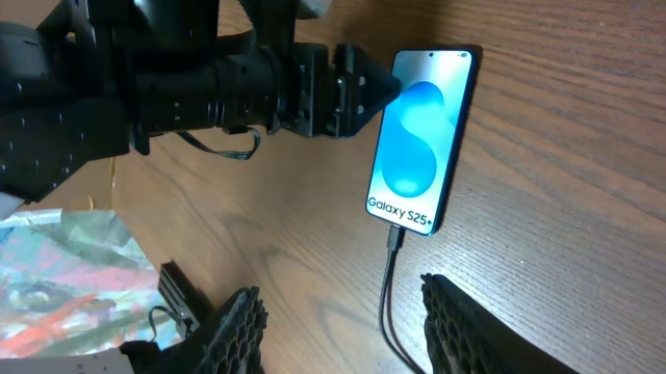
How far left/right must the TCP travel to sit in line with the phone? (in inches) Answer: Something like 3.1 inches to the right.
Given the gripper's current pointing direction, how far ahead of the fingertips is the phone? (in inches) Answer: Looks like 8.6 inches.
